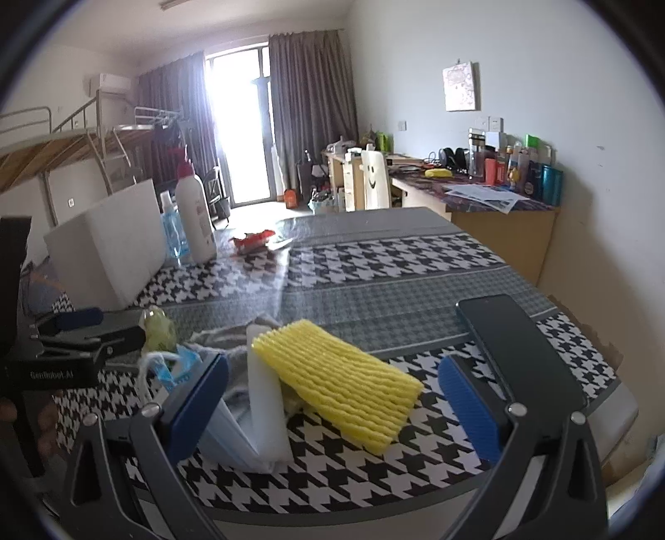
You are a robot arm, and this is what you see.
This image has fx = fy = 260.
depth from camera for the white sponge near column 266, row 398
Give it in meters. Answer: 0.152 m
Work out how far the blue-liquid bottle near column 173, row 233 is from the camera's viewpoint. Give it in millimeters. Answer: 405 mm
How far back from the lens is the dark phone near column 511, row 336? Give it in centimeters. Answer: 19.0 cm
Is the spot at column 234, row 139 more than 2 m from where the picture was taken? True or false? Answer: True
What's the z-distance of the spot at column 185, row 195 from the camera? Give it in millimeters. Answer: 331 mm
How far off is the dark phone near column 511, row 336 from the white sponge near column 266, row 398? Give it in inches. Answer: 8.4 in
